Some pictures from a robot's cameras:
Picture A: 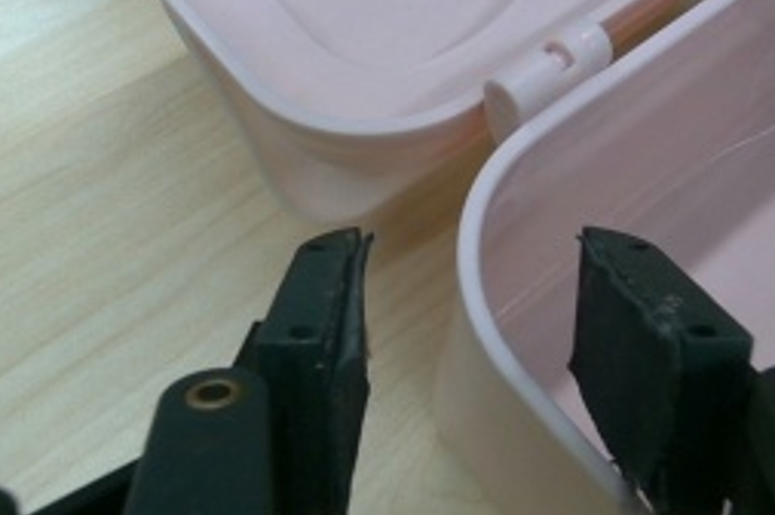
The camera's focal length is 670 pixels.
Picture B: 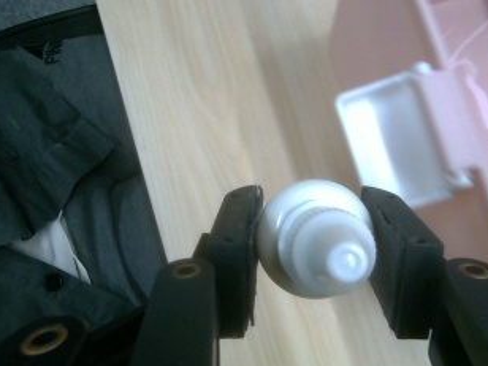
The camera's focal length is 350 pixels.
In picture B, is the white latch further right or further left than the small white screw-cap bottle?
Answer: right
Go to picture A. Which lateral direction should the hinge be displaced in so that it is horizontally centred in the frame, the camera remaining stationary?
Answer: left
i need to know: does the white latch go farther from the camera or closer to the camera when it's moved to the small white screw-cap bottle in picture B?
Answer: closer
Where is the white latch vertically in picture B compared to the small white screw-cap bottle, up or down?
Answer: up
